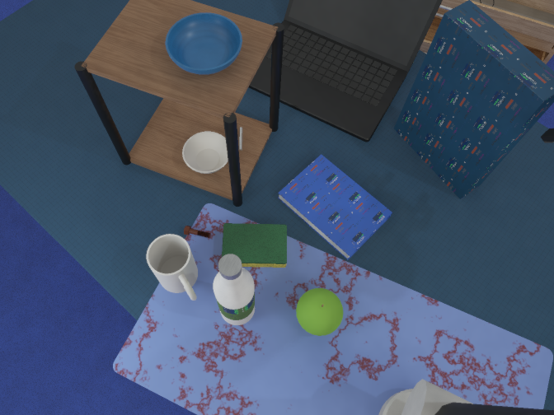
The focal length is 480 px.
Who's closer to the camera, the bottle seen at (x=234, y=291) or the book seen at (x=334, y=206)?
The bottle
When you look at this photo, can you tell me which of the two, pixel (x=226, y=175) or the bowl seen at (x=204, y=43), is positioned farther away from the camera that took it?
Pixel (x=226, y=175)
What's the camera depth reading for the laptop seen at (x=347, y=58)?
105.1 cm
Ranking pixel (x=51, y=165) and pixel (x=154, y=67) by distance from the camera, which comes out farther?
Pixel (x=51, y=165)
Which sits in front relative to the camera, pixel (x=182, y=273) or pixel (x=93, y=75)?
Pixel (x=182, y=273)
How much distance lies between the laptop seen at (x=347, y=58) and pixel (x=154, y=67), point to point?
50.1 cm
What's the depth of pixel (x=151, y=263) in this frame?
76.5 cm
